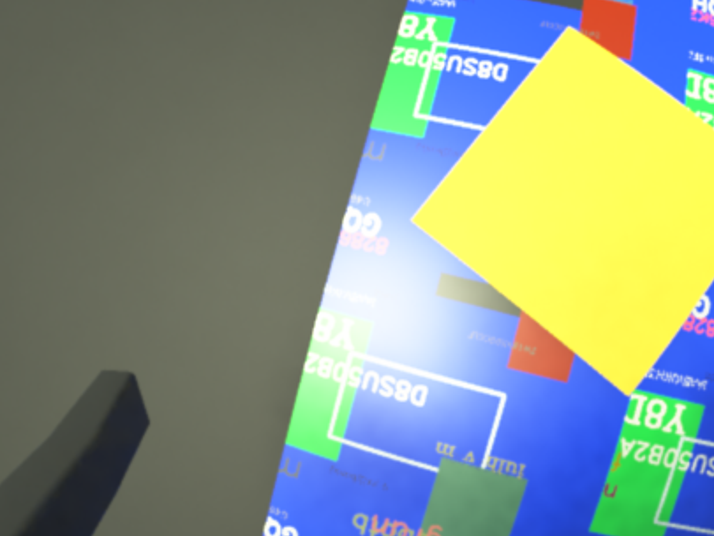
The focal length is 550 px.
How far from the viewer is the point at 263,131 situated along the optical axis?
0.17 m

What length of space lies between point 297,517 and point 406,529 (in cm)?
3.0

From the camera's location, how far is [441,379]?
0.13 meters

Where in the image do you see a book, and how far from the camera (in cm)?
[508, 441], 12.6 cm

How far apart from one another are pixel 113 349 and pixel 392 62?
12.5cm

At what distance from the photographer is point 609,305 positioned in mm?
122

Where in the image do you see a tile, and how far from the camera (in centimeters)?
[596, 207], 12.5 centimeters

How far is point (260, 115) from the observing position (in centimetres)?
16.6

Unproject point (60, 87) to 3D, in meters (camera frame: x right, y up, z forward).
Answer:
(-0.119, 0.071, 0.192)

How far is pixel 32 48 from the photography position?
0.20 m

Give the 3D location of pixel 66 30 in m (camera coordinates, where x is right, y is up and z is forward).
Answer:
(-0.124, 0.099, 0.197)

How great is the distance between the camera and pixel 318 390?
0.14 metres

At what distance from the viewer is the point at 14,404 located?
0.592 ft

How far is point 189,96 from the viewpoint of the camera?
174mm
